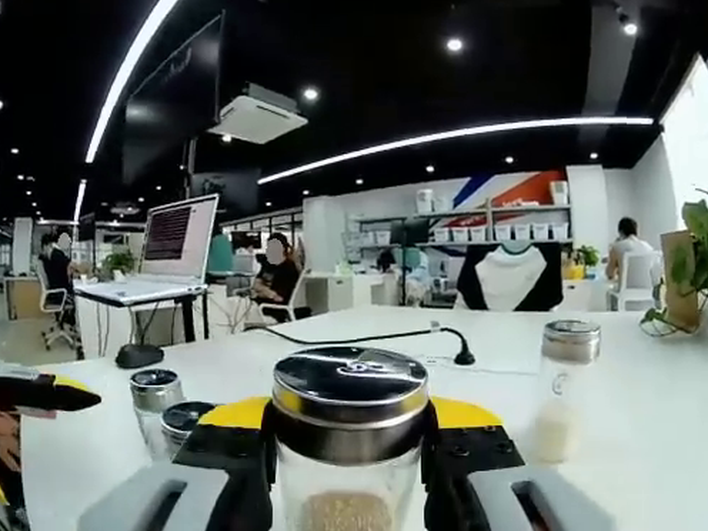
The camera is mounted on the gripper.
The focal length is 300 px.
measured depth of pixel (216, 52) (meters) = 0.53
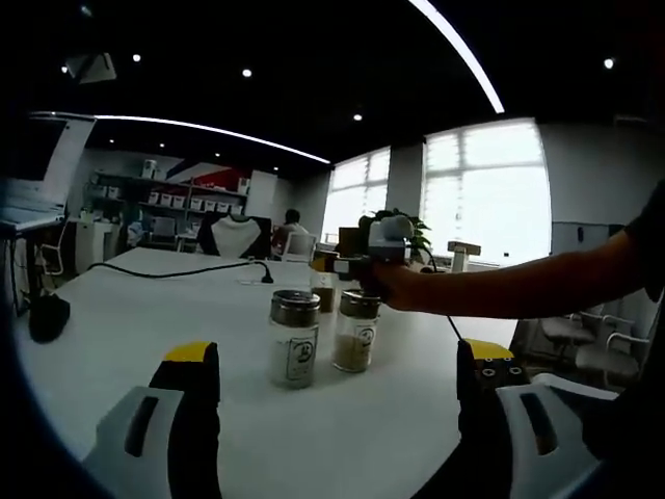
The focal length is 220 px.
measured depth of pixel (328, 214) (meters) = 4.54
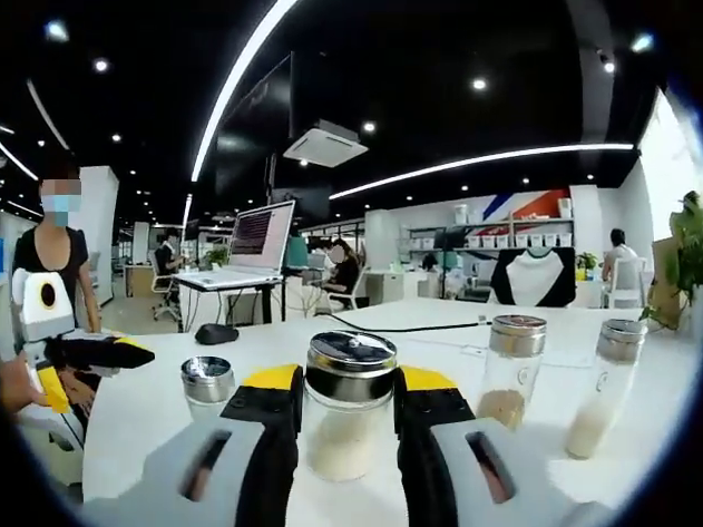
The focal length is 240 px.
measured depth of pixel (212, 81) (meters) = 1.72
